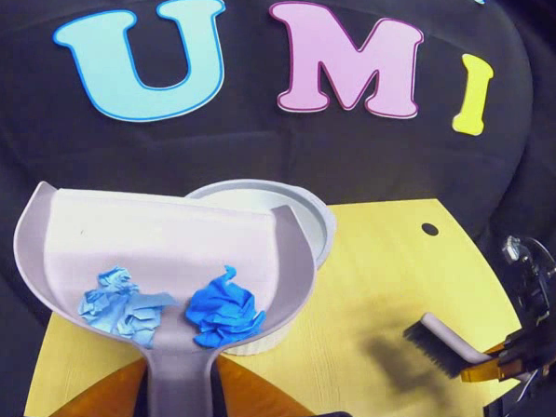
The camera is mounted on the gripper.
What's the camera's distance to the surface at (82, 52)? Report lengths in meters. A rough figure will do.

0.36 m

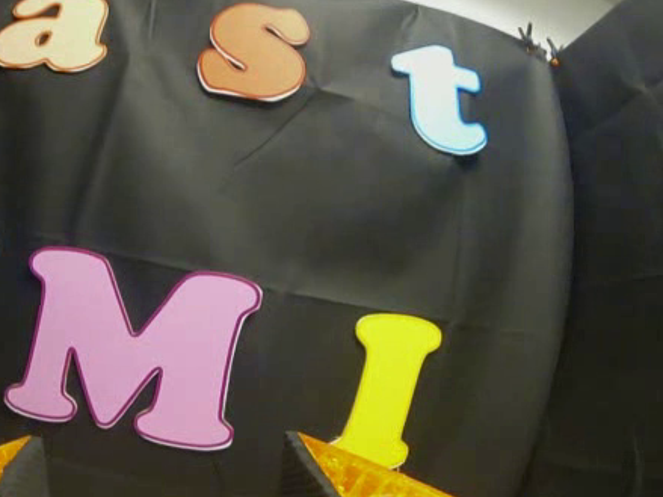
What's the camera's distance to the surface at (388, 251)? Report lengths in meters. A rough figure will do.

0.75 m

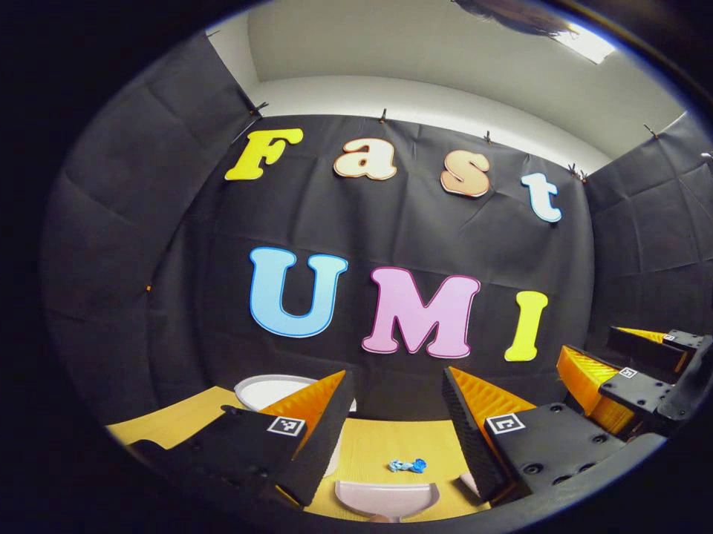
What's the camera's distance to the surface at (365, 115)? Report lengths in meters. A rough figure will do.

0.81 m

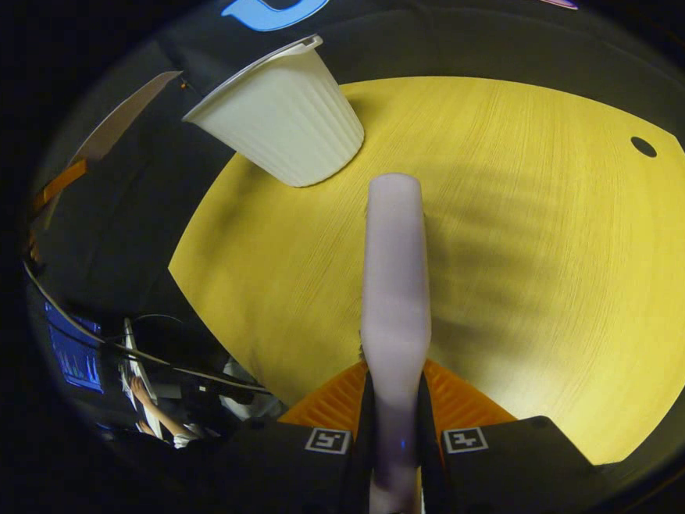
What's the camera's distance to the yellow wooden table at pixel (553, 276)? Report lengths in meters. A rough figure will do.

0.16 m

